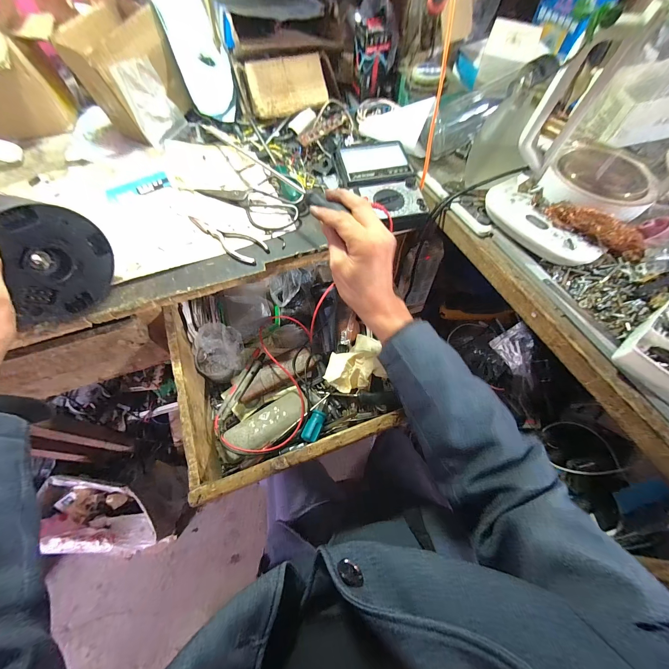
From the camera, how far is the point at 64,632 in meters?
0.82

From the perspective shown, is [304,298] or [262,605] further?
[304,298]

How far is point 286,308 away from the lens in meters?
0.56

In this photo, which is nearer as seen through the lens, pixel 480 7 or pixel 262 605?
pixel 262 605

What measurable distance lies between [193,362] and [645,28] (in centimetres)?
68.7

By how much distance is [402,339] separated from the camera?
0.33 meters

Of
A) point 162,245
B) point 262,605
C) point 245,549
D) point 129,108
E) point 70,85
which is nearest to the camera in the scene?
point 262,605

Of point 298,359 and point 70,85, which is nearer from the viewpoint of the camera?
point 298,359

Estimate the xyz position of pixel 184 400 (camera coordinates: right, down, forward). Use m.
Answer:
(-0.226, 0.100, 0.424)

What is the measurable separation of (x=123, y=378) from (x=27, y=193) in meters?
0.54

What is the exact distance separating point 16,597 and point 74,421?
80.9 cm

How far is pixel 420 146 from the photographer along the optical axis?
1.534ft

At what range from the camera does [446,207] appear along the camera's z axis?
1.508 feet

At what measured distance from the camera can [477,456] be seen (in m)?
0.29

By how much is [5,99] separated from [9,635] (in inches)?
31.48

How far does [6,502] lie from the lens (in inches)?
9.56

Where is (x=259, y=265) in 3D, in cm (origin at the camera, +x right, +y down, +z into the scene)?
(-11.1, -10.2, 41.7)

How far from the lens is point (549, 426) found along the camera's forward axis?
59.9 centimetres

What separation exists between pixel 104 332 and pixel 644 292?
2.451ft

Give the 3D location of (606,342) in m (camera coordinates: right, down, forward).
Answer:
(0.313, 0.009, 0.324)

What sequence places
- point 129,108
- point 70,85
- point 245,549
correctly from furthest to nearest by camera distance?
point 245,549 → point 70,85 → point 129,108

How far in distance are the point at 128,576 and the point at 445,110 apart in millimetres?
1455

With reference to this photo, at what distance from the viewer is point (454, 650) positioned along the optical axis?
6.89 inches
